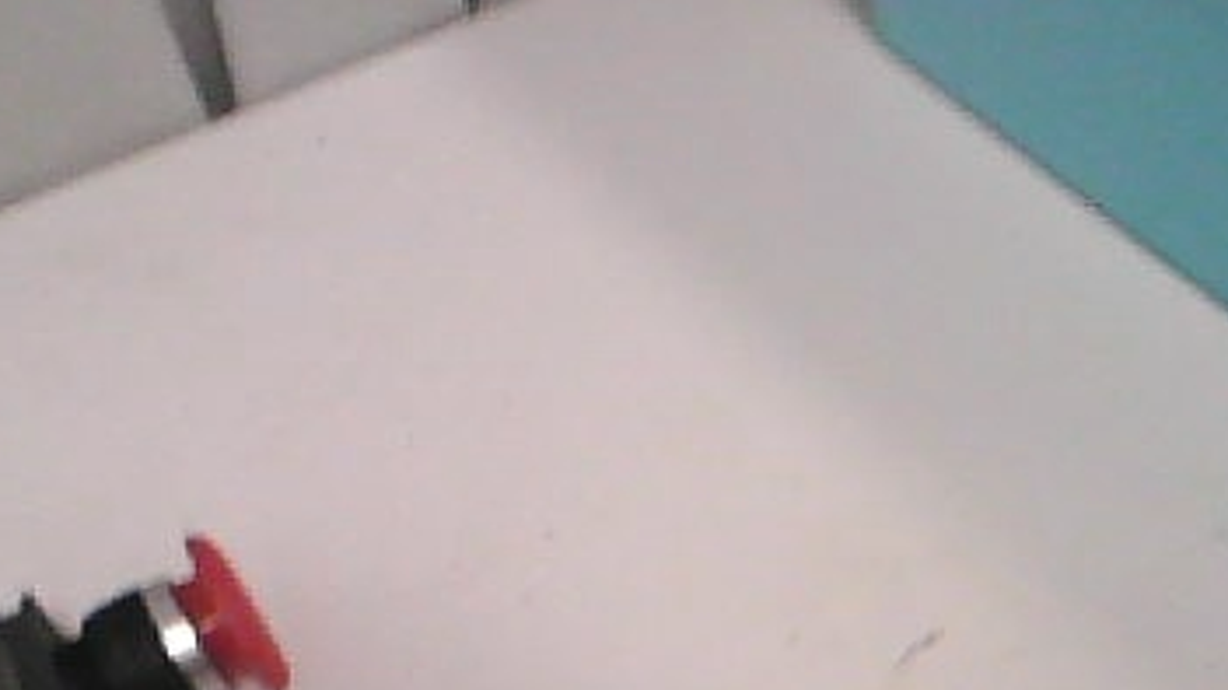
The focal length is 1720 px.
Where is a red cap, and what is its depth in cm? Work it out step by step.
Position in the image: (243, 649)
Edges: (185, 548), (263, 685)
Size in the image = sqrt((263 - 185)^2 + (685 - 548)^2) = 158 px
Physical size: about 2.9 cm
Depth = focal length * physical size / size in the image = 1720 * 2.9 / 158 = 31.6 cm
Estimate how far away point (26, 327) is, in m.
0.377
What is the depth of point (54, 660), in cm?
30.9
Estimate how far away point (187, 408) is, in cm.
36.7
